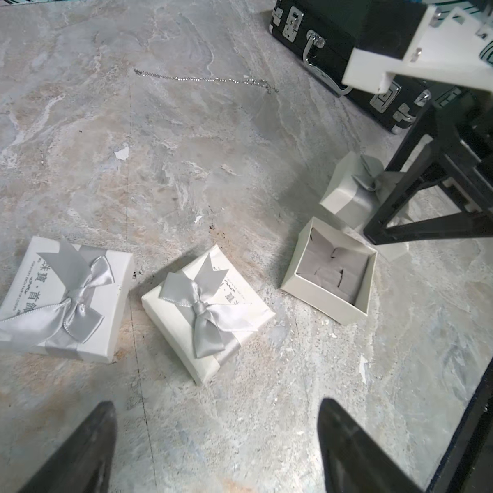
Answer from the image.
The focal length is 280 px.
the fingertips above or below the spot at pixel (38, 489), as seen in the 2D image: above
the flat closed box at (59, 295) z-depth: 18.9 centimeters
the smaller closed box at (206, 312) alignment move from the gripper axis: left: 0.7 centimeters, down: 3.9 centimeters
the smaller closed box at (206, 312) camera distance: 20.0 centimeters
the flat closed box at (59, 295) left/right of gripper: left
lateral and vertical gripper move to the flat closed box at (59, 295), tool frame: left: 10.7 centimeters, down: 2.2 centimeters
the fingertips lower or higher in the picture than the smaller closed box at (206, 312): lower
